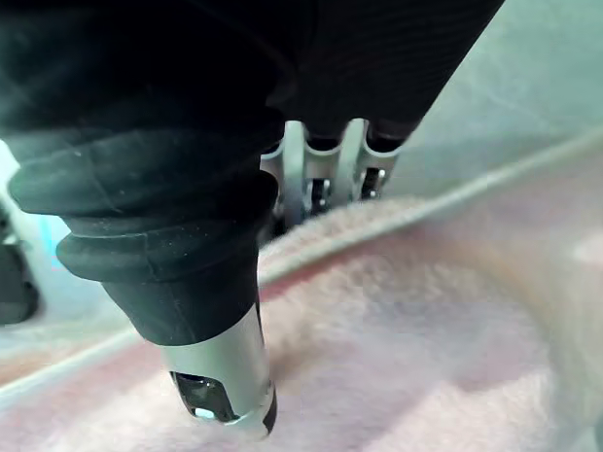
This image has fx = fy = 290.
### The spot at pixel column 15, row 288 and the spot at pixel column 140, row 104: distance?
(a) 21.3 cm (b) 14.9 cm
b

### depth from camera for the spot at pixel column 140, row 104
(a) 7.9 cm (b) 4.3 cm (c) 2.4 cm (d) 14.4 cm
b

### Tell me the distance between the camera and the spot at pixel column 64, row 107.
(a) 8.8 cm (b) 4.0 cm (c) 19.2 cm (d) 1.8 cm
b

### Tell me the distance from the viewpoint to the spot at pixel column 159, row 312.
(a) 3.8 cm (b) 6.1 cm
b

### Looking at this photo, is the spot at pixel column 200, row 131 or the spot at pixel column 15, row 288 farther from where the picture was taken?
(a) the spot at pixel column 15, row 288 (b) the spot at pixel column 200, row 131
a

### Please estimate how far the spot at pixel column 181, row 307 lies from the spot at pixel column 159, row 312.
0.5 cm.

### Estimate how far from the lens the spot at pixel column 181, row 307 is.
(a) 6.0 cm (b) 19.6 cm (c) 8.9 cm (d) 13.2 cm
a

